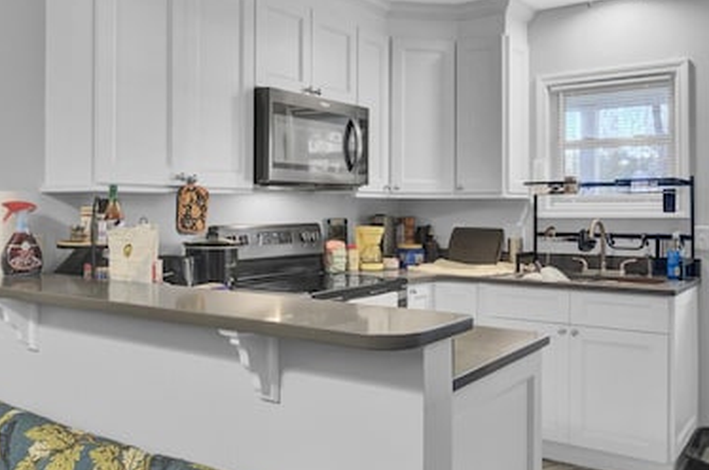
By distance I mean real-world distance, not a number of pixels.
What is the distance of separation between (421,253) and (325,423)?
113 inches

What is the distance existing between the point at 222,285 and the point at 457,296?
4.72 ft

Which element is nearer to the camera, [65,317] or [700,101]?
[65,317]

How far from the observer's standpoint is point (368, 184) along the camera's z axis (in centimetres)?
395

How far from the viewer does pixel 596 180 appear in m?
4.04

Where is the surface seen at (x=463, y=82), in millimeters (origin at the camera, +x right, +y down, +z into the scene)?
(672, -937, 4089)

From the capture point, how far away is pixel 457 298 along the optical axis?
3839 mm

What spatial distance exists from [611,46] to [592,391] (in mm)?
1994

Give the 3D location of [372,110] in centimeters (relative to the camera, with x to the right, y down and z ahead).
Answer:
(11, -73, 395)

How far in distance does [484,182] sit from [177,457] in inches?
104

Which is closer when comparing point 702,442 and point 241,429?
point 241,429

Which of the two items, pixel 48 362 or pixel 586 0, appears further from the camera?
pixel 586 0

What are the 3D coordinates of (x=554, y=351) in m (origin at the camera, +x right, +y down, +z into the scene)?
(1.05, 0.60, 3.51)

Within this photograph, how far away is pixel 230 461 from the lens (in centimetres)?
175

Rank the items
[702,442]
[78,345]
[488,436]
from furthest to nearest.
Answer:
[702,442]
[78,345]
[488,436]

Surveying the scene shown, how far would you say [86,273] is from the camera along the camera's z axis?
8.51ft

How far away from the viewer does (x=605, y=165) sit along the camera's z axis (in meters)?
3.99

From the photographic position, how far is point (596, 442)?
11.2ft

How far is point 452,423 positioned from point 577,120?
3.09 meters

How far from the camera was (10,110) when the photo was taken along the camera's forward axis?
2.57 m

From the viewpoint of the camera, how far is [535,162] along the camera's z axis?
4129 millimetres

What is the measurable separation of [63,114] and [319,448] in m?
1.72

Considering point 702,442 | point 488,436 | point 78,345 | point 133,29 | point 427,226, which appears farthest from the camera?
point 427,226
